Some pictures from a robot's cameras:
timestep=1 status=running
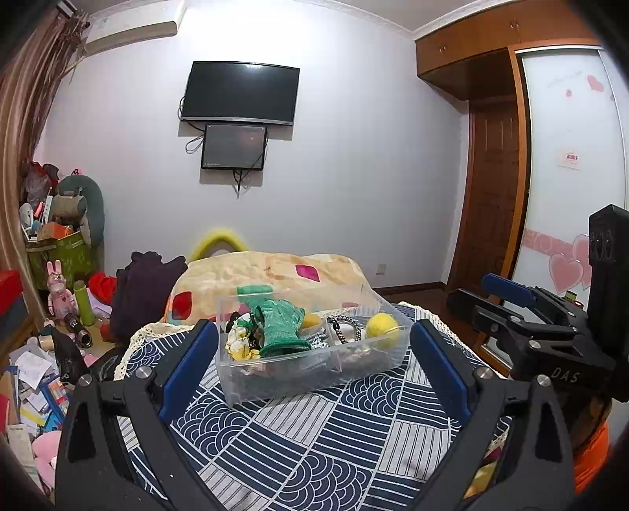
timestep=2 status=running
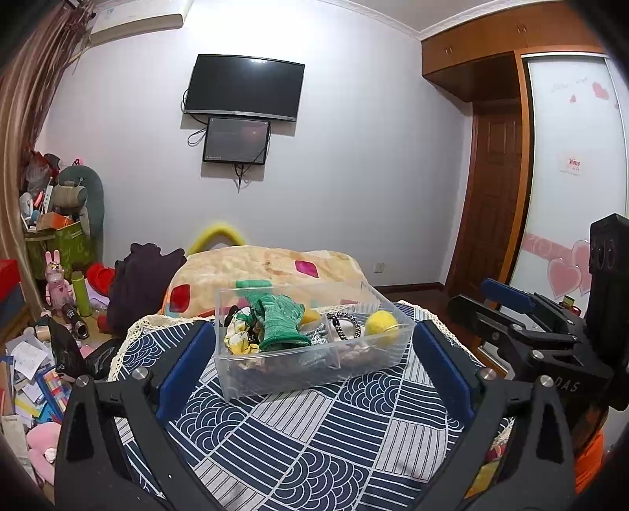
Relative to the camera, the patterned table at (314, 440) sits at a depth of 20.0 centimetres.
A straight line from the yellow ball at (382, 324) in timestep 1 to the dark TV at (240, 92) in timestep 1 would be 153.8 centimetres long.
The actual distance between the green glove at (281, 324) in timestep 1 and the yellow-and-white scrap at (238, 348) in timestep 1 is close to 5.8 centimetres.
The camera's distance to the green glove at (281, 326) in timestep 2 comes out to 24.7 centimetres.
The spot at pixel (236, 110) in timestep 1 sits 125.0 centimetres from the camera.
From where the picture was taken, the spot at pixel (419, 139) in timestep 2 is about 176.7 centimetres away.
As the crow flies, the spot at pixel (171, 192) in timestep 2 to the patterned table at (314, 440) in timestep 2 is 158.1 centimetres.
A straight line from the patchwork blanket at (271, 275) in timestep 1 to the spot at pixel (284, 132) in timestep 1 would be 109.7 centimetres long.
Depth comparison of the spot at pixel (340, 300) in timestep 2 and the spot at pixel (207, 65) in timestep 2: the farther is the spot at pixel (207, 65) in timestep 2.
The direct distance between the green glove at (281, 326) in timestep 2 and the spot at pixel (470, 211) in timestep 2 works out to 238.1 centimetres.
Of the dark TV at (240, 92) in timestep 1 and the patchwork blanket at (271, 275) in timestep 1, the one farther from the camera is the dark TV.
